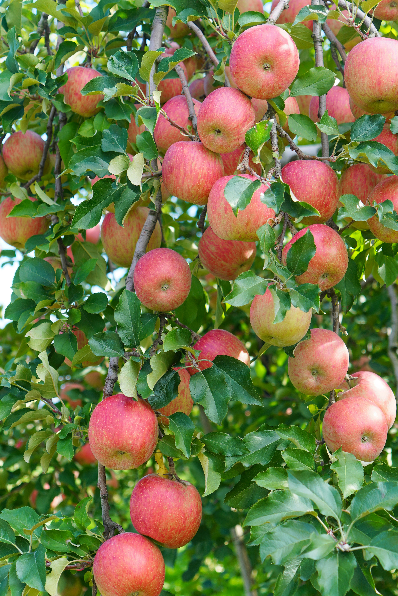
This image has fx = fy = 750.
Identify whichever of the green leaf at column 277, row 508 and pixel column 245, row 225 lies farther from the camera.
pixel column 245, row 225
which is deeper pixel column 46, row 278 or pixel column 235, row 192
pixel column 46, row 278
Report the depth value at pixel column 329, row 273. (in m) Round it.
approximately 1.11 metres
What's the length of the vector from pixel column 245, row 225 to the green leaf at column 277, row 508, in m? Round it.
approximately 0.39 metres
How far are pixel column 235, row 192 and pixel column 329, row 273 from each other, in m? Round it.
approximately 0.23 metres
